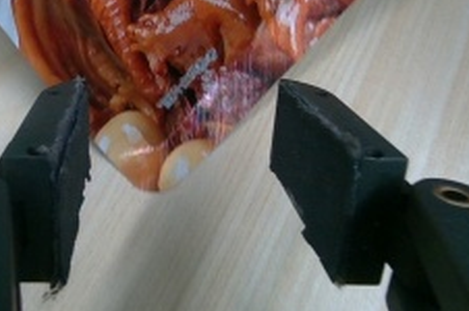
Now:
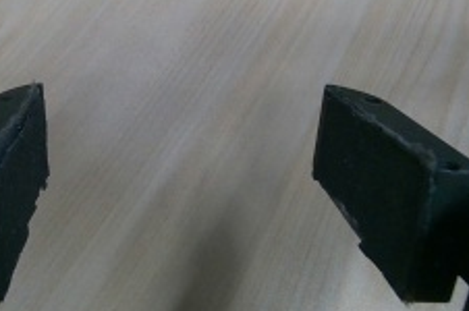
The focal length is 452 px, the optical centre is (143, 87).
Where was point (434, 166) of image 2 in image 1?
on the gripper
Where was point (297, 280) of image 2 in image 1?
out of view
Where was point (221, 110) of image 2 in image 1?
out of view
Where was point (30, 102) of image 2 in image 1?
on the gripper
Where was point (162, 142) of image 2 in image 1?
out of view
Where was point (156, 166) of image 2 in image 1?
out of view
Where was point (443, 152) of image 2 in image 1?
on the gripper
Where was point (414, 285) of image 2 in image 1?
on the gripper
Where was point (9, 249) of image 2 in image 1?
on the gripper
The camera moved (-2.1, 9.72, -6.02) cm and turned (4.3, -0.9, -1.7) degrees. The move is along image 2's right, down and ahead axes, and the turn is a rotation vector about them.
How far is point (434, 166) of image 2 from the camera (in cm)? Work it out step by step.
Same point in image 1: it moves with the camera, so can't triangulate
Depth by eye ≈ 6.9 cm
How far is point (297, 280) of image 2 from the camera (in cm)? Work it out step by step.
Same point in image 1: out of view, so can't triangulate
Depth by eye ≈ 13.0 cm
